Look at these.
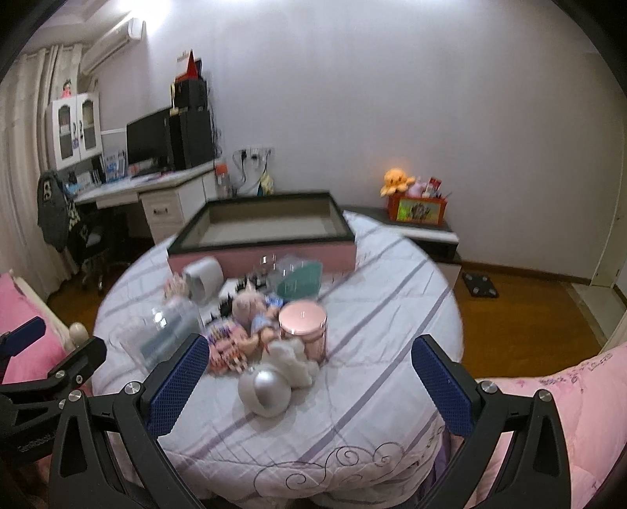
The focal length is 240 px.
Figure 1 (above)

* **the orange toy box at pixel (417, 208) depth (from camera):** 123.2 cm
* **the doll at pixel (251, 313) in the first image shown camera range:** 24.7 cm
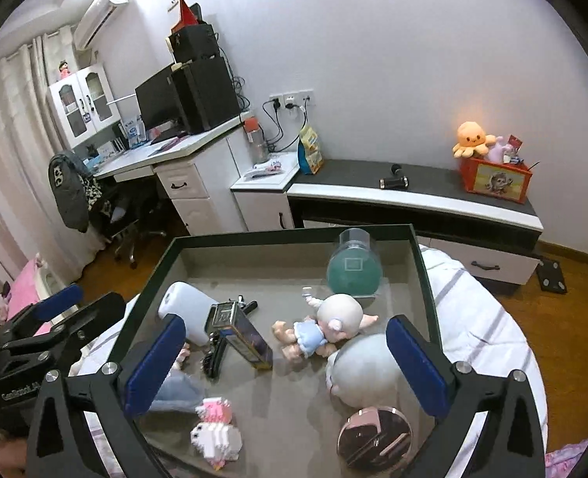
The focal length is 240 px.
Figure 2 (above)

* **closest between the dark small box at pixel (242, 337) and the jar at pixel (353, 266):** the dark small box
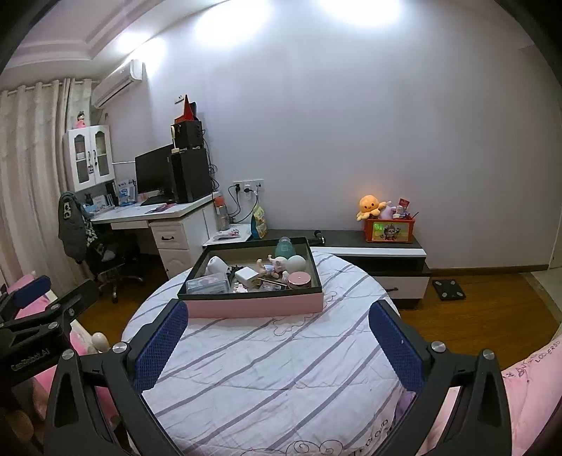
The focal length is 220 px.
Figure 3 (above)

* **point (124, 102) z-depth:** 154.9 cm
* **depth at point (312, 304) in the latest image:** 38.6 cm
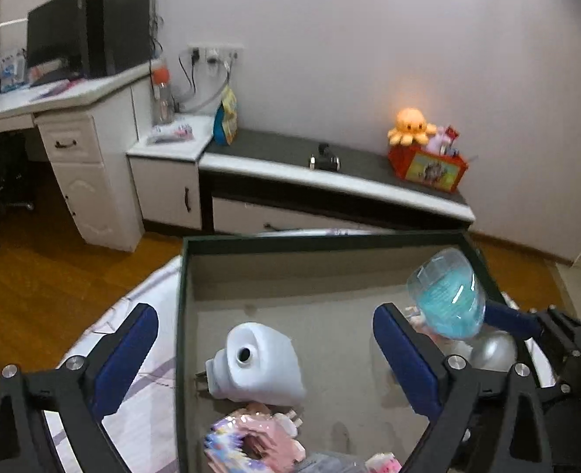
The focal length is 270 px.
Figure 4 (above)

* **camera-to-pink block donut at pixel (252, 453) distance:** 12.3 cm
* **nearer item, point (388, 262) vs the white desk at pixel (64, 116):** point (388, 262)
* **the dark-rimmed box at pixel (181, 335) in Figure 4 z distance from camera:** 14.6 cm
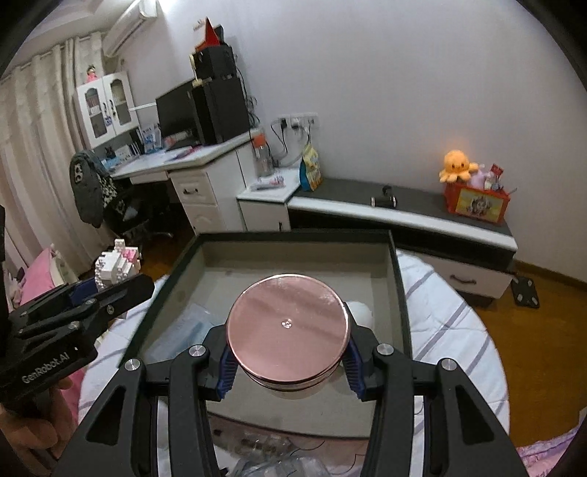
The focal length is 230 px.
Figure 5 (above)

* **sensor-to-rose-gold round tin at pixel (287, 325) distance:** 8.1 cm
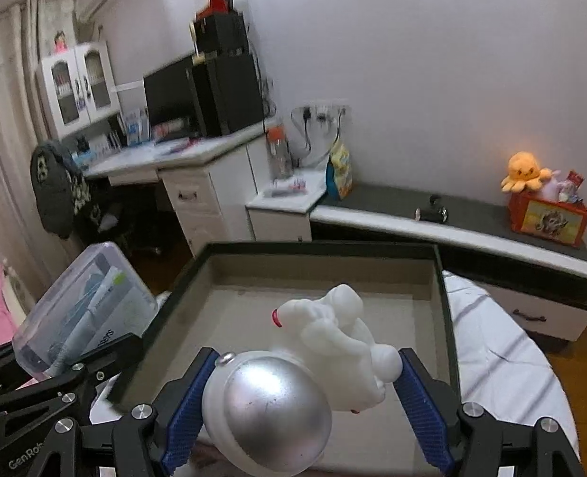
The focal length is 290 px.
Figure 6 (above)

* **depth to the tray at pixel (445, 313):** 22.0 cm
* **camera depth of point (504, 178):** 98.2 cm
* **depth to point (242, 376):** 7.7 cm
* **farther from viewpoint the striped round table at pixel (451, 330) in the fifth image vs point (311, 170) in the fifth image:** point (311, 170) in the fifth image
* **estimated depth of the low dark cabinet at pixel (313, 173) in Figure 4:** 97.0 cm
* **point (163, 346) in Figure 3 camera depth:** 7.8 cm
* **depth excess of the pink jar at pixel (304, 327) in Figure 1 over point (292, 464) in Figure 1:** 6.6 cm
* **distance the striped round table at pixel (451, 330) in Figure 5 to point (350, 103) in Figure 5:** 114.7 cm
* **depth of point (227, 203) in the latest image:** 118.4 cm
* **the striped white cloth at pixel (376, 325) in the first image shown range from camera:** 26.5 cm
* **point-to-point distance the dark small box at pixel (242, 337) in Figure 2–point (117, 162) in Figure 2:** 188.5 cm
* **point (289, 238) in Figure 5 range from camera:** 30.6 cm
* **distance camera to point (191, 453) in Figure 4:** 10.9 cm
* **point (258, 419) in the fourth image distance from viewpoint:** 13.3 cm
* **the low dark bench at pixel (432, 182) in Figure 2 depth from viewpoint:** 92.0 cm
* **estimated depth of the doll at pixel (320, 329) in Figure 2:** 18.7 cm
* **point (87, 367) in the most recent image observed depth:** 11.2 cm
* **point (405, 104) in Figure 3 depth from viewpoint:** 106.4 cm
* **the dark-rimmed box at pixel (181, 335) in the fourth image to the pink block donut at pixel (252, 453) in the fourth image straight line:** 8.8 cm
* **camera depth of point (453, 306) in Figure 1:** 28.7 cm
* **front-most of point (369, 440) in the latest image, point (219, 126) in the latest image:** point (369, 440) in the latest image
